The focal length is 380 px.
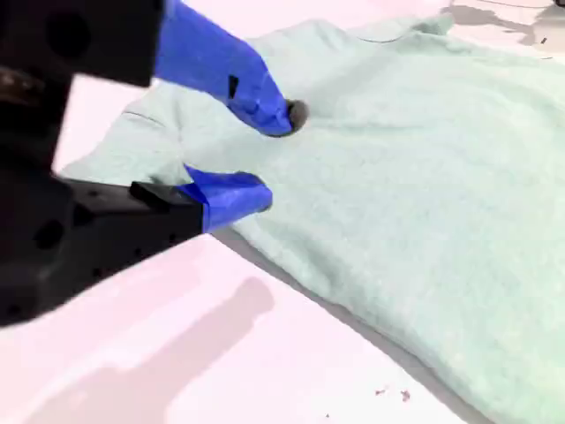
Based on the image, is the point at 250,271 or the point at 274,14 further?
the point at 274,14

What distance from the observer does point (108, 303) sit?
0.153 m

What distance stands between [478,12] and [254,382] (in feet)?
1.424

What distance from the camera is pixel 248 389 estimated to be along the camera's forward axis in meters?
0.126

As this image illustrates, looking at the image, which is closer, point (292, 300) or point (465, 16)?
point (292, 300)

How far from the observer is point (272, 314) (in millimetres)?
146

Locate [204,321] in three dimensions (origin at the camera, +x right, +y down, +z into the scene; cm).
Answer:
(-3.7, 4.9, 14.4)

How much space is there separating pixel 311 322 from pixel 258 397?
0.032m

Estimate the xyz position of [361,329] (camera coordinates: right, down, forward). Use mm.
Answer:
(21, 49, 136)

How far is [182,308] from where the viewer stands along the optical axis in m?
0.149

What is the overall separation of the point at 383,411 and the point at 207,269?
88 millimetres

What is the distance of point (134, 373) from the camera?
0.431 feet

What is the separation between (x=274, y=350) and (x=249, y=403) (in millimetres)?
19

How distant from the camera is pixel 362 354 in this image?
0.133 metres

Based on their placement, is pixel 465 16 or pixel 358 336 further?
pixel 465 16

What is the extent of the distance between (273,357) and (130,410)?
0.154ft

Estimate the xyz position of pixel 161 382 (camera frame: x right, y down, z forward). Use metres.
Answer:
(-0.047, 0.065, 0.129)

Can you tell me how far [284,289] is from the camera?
150 mm

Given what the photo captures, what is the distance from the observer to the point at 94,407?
0.124 m

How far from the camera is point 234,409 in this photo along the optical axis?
121 millimetres

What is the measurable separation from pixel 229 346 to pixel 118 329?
0.044 meters
